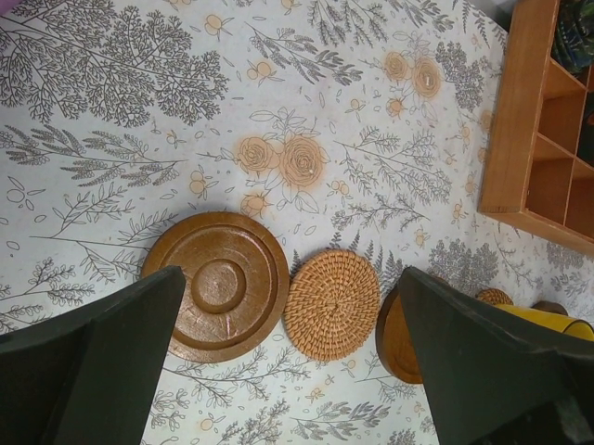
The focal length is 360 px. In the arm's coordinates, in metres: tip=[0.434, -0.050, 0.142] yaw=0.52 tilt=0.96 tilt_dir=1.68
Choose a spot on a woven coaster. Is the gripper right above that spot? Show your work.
Woven coaster: pixel (332, 305)
Spot straight below the gripper: (207, 250)
Offset right in the picture: about 0.108 m
Offset up in the picture: about -0.051 m
Picture right, in the arm's axes = (cos(yaw), sin(yaw)) = (cos(0.52), sin(0.52)) = (0.868, 0.497)
Picture up, in the arm's axes = (-sin(yaw), cos(yaw)) = (-0.497, 0.868)
Move = offset right * picture right + offset up * picture up = 0.108 * (0.868, 0.497) + (-0.051) * (-0.497, 0.868) = (0.119, 0.009) m
Goal = tip + move = (0.434, -0.050) + (0.119, 0.009) = (0.553, -0.041) m
Distance to move = sqrt(0.119^2 + 0.009^2) = 0.119 m
Lined up (within 0.02 m)? 0.119 >= 0.02, so no
